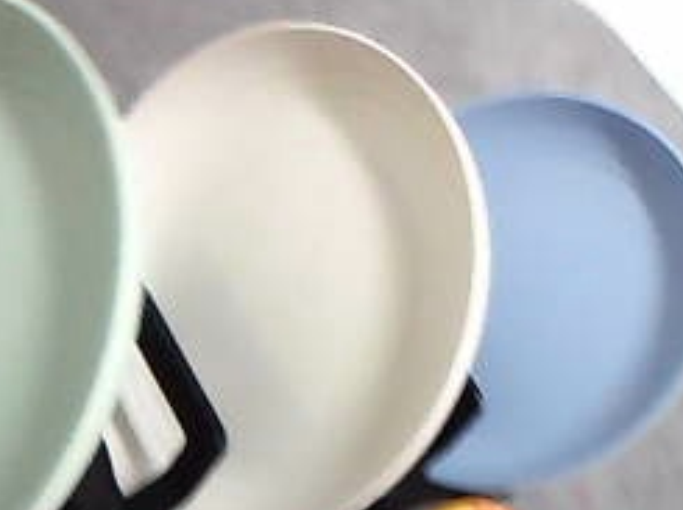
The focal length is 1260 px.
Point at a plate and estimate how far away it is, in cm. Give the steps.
Position in the image: (603, 291)
Endpoints: (562, 472), (597, 103)
Size in pixels = √((597 - 562)² + (472 - 103)²) = 371 px
Actual size ≈ 17.8 cm
Distance = focal length × actual size / size in pixels = 1260 × 17.8 / 371 = 60.5 cm
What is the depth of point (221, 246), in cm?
50.5
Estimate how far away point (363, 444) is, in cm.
44.8
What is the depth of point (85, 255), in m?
0.36
